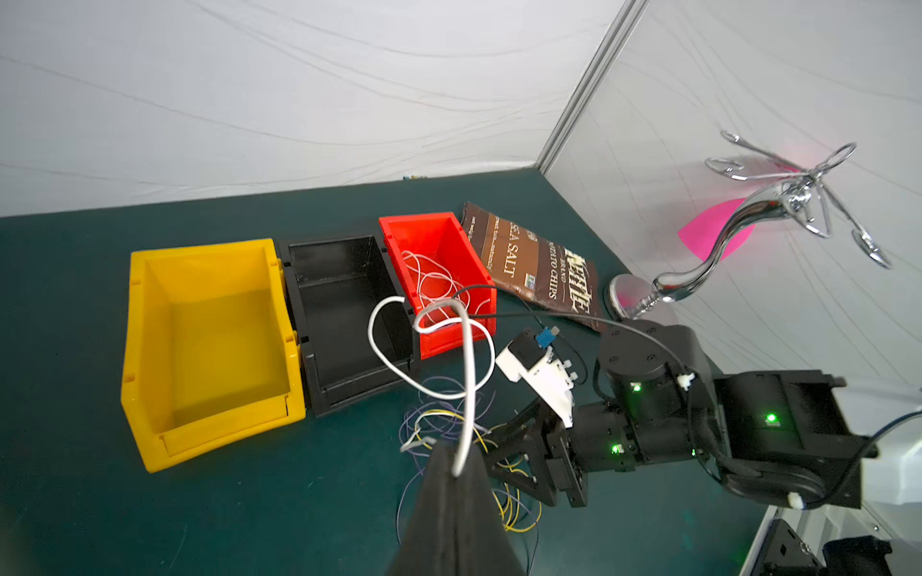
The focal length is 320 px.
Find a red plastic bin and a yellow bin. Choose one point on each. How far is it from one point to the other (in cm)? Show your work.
Red plastic bin: at (430, 234), depth ≈ 49.4 cm
Yellow bin: at (212, 370), depth ≈ 33.5 cm
Offset in the image plane ≈ 26.2 cm
Depth offset = 49.4 − 33.5 = 15.9 cm
Total distance = √(offset in the image plane² + depth offset²) = √(26.2² + 15.9²) = 30.6 cm
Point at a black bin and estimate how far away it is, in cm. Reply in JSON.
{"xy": [341, 277], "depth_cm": 44.6}
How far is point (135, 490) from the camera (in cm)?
26.9
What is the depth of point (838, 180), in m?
0.475
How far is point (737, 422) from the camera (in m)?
0.239
